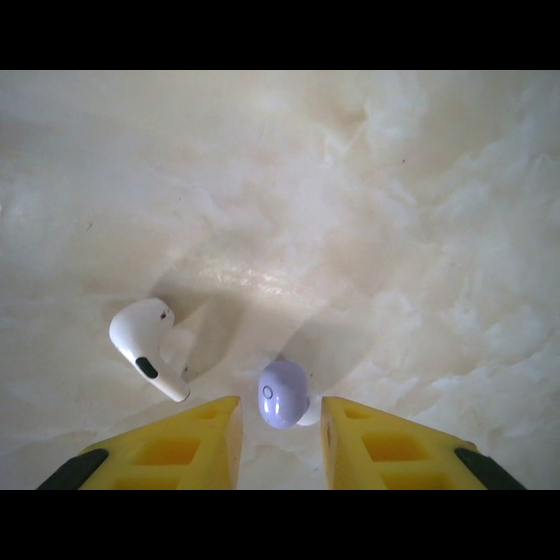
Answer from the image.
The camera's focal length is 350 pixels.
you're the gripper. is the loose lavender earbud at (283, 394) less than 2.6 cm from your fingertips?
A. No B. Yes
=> B
